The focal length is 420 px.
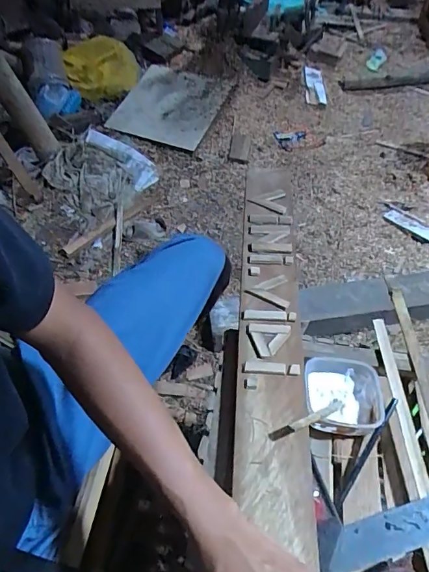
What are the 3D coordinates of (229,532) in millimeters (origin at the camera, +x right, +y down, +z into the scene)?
(13, 224, 385)

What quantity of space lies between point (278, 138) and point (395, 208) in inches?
19.70

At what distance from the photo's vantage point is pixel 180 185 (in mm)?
1384

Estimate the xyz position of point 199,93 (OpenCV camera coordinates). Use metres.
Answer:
(-0.054, -0.709, 1.566)

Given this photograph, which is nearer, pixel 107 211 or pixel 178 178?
pixel 107 211

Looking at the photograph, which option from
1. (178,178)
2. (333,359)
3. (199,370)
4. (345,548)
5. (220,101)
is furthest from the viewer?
(220,101)

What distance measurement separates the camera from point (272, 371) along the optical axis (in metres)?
0.532

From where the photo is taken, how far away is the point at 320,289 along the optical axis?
109.4 cm

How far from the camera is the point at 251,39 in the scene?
65.58 inches

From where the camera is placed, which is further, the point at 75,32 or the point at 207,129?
the point at 75,32

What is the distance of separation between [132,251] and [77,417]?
678 millimetres

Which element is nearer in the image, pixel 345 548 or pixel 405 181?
pixel 345 548

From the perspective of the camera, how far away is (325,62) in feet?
5.863

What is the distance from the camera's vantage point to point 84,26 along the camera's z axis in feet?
5.538

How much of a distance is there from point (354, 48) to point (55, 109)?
147.3 centimetres

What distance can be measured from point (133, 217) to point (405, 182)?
0.898 meters

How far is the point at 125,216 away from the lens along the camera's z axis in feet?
4.177

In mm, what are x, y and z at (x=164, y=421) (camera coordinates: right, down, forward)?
(-48, 130, 407)

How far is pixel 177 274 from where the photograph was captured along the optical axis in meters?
0.677

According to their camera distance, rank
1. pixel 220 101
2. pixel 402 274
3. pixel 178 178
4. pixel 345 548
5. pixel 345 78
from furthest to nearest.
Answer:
1. pixel 345 78
2. pixel 220 101
3. pixel 178 178
4. pixel 402 274
5. pixel 345 548

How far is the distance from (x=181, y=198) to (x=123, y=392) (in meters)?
1.013

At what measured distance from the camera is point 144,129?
1537mm

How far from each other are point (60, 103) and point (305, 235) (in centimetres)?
100.8
